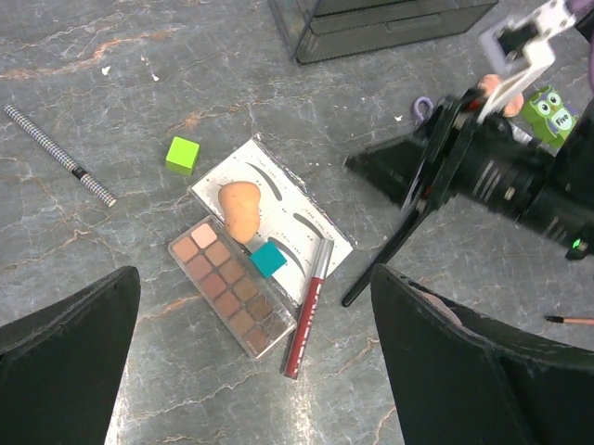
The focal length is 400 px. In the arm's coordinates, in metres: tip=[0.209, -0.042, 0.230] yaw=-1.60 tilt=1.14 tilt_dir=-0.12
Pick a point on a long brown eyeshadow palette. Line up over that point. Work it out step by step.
Long brown eyeshadow palette: at (231, 285)
Going straight down, the gripper lands at: (208, 304)
Offset right in the image ≈ 0.021 m
Offset up in the image ≈ 0.018 m
Image right, in the arm's axes = (cos(yaw), sin(yaw)) = (cos(-1.60), sin(-1.60)) = (-0.029, -1.000)
Image up, in the arm's axes = (-sin(yaw), cos(yaw)) = (1.000, -0.029)
Move = offset right * image right + offset up * image up = 0.021 * (-0.029, -1.000) + 0.018 * (1.000, -0.029) = (0.017, -0.022) m
New position = tip + move = (0.209, -0.042) + (0.017, -0.022) = (0.226, -0.064) m
Distance to move = sqrt(0.017^2 + (-0.022)^2) = 0.028 m
Lined up to begin with (within 0.02 m)? 0.028 >= 0.02, so no
